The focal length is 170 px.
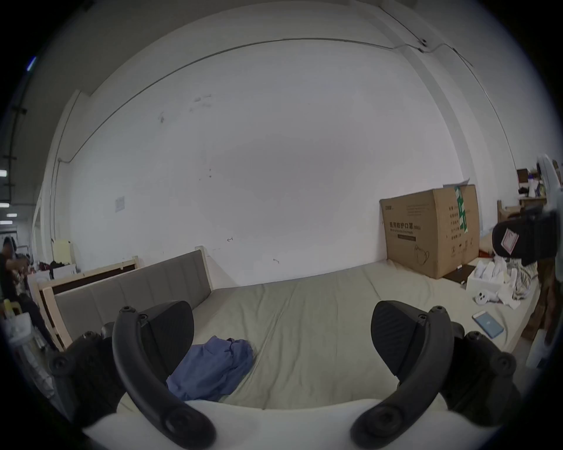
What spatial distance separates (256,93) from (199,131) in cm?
64.1

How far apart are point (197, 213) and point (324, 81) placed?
171.7cm

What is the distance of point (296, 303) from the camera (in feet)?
2.75

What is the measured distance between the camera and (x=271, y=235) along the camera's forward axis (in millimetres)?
1258

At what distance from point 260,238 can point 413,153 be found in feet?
5.33

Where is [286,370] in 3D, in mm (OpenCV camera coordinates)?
(16, 441, 381)

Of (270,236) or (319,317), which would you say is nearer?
(319,317)

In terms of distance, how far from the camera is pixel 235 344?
1.600ft

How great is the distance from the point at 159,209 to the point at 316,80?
1.97m

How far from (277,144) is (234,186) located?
47.8cm

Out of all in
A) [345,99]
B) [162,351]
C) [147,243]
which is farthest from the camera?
[147,243]

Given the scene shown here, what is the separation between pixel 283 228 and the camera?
4.110 ft

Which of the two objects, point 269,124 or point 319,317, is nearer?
point 319,317

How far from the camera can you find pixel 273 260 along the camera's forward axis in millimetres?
1262

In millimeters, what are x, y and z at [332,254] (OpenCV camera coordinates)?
(391, 225, 1241)

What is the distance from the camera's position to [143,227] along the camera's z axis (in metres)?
1.30

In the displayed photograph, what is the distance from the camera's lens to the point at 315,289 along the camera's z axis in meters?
0.96

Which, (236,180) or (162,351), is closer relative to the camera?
(162,351)

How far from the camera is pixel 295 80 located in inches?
47.70

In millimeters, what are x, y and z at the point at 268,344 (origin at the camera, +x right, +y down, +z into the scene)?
(-50, 449, 527)

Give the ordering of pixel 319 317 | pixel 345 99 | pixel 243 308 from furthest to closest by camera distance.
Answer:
1. pixel 345 99
2. pixel 243 308
3. pixel 319 317

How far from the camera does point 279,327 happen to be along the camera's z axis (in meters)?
0.63

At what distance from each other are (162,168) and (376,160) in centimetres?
194.7
